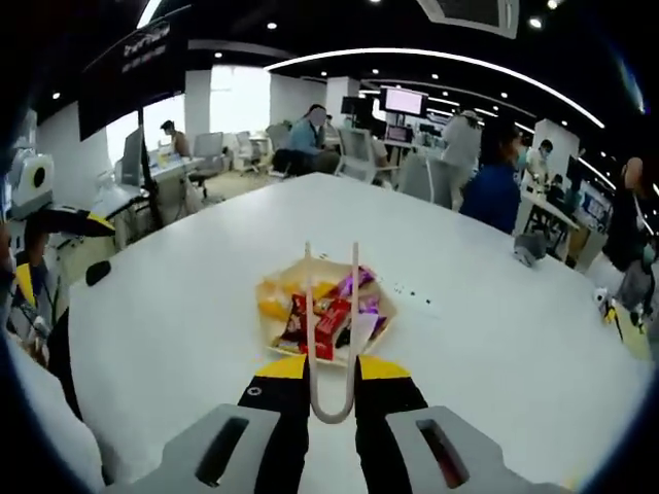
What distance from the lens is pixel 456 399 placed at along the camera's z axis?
20.7 centimetres

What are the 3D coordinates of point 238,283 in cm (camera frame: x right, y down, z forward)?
(-17.5, 5.3, 37.2)

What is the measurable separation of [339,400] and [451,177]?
4.705ft

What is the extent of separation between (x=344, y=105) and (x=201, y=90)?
3138 millimetres

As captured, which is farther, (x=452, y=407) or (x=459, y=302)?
(x=459, y=302)

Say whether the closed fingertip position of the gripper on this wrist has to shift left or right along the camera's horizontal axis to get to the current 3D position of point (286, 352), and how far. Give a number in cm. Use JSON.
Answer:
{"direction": "left", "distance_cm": 6.6}

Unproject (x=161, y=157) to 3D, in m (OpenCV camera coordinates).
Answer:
(-1.992, -1.121, 1.743)

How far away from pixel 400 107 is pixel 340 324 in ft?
9.037

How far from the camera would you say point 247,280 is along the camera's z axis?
38.2cm

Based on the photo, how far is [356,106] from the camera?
3.127 metres

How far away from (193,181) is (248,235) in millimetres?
2266

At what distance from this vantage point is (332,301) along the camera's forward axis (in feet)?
1.084

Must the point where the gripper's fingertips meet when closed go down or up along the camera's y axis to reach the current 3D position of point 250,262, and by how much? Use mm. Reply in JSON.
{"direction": "up", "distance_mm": 38}

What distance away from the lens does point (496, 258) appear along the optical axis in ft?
1.661

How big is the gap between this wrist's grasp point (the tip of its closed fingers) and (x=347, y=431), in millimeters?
152

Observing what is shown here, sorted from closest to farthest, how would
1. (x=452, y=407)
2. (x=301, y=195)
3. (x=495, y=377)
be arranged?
(x=452, y=407) < (x=495, y=377) < (x=301, y=195)

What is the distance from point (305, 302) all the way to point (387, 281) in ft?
0.558

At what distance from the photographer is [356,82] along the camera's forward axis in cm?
480.3

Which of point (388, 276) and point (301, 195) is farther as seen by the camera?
point (301, 195)

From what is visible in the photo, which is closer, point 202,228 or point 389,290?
point 389,290

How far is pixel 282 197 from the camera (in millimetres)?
751

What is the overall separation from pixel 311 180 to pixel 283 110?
5.372 meters

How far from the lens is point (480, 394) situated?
0.205 m

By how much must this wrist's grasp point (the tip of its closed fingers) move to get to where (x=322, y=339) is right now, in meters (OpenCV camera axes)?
(-0.025, 0.057, 0.148)

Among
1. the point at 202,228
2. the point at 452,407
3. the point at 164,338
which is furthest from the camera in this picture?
the point at 202,228

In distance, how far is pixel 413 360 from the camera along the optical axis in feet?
0.870

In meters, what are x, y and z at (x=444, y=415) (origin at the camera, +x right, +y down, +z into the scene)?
(0.035, 0.051, 0.048)
